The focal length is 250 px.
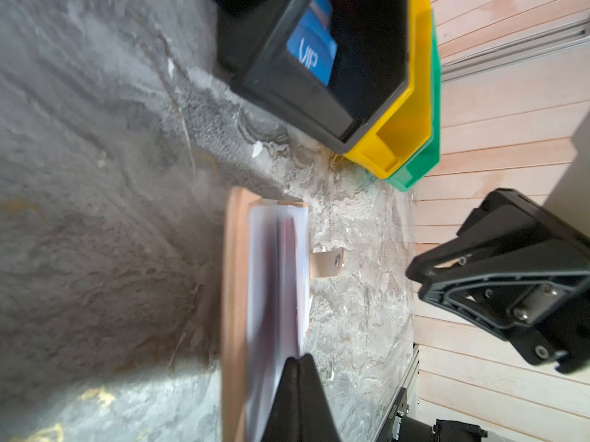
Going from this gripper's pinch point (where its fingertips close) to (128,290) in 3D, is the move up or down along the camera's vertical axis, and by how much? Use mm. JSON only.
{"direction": "up", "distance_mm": 26}

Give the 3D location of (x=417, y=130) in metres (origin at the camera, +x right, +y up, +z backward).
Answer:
(0.139, 0.096, -0.283)

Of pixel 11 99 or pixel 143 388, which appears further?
pixel 143 388

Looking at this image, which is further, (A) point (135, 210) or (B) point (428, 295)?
(B) point (428, 295)

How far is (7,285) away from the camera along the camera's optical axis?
7.7 centimetres

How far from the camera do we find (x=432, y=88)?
0.284m

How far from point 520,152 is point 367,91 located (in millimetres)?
671

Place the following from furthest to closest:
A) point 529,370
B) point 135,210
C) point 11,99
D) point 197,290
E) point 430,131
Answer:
1. point 529,370
2. point 430,131
3. point 197,290
4. point 135,210
5. point 11,99

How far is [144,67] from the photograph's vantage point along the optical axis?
0.111 m

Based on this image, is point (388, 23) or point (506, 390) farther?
point (506, 390)

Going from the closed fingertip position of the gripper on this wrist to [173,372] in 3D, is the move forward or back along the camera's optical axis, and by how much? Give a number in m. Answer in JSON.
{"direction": "forward", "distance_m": 0.026}

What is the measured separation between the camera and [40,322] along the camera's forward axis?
8.3cm

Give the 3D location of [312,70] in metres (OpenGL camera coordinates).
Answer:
(0.013, 0.105, -0.187)

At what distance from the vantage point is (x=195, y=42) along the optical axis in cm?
13.1

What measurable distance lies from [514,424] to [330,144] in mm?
843

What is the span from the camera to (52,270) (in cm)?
8.5

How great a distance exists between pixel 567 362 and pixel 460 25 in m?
0.695

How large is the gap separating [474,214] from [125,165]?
22.3 cm

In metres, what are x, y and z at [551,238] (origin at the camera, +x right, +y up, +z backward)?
(0.147, -0.009, -0.140)

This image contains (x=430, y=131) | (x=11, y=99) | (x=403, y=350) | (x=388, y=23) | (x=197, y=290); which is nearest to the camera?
(x=11, y=99)

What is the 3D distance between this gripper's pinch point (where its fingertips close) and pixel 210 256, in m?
0.073

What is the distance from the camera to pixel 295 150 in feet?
0.665

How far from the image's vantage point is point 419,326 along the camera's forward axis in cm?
72.8

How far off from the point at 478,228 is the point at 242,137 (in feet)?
0.509

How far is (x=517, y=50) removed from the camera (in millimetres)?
610

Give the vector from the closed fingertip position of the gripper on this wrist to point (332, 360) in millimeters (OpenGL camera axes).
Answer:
(39, -84, -164)

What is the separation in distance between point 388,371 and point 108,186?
0.501 m
